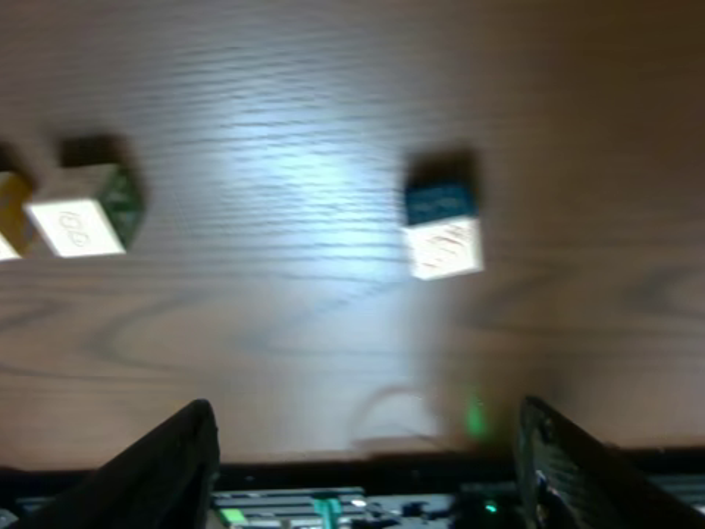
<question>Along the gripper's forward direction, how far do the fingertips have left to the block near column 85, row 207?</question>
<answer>11.3 cm</answer>
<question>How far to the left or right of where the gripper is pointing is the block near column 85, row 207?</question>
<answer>left: 11.2 cm</answer>
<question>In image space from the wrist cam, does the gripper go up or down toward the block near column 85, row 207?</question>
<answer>up</answer>
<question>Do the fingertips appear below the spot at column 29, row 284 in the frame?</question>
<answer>yes</answer>
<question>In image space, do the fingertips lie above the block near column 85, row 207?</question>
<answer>no</answer>
